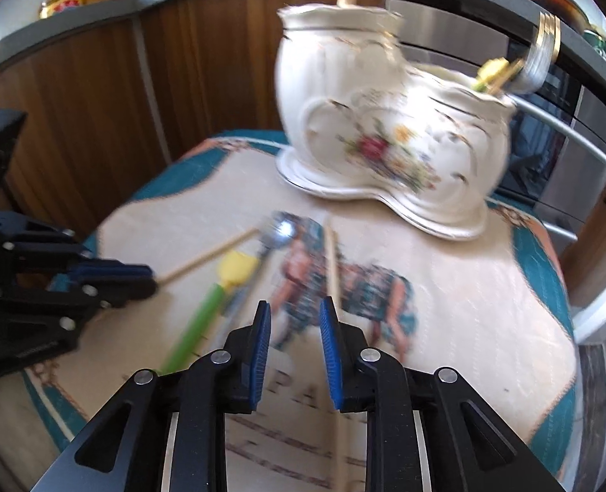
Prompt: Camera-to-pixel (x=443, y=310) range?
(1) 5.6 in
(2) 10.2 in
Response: (1)

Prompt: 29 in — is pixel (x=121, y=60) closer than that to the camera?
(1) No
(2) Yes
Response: (2)

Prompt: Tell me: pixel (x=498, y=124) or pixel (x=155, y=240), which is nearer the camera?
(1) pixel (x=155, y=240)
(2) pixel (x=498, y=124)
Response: (2)

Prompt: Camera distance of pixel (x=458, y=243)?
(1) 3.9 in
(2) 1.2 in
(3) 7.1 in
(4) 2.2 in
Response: (3)

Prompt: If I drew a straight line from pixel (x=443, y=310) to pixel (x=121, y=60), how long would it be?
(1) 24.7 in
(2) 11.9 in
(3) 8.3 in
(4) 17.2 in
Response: (1)

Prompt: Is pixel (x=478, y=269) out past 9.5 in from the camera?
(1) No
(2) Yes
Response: (1)

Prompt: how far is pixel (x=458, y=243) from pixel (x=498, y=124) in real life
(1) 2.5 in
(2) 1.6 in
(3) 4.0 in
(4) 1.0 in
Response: (3)

